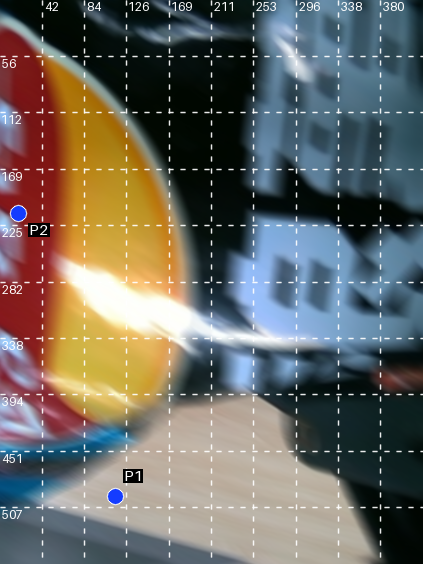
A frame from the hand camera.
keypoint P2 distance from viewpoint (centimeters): 6.1
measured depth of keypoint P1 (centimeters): 41.4
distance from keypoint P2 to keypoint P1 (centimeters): 43.6
